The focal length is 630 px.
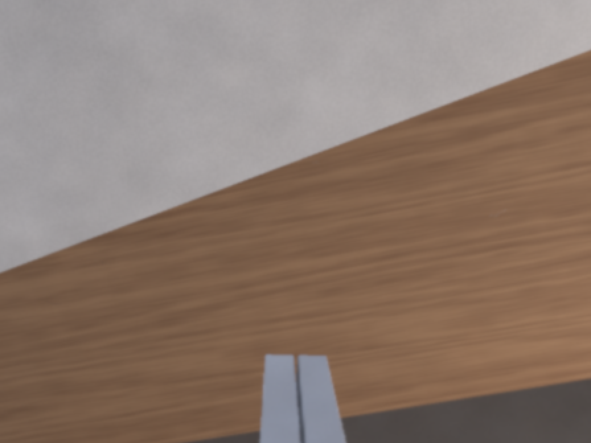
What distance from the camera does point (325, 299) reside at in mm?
223

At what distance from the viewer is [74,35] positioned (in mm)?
168

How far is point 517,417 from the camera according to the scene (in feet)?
1.852

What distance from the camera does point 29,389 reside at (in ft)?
0.770

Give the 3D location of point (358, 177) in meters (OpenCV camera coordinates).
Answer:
(0.020, -0.014, 0.200)

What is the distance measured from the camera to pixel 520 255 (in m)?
0.220

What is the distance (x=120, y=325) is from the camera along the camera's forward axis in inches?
8.76

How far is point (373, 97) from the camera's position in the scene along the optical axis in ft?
0.606

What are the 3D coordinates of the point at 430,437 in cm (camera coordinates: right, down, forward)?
(11.7, 18.9, 56.0)

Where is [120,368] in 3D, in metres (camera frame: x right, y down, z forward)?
(-0.066, 0.056, 0.233)

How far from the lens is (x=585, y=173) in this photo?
0.206 m

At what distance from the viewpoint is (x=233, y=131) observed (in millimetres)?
186
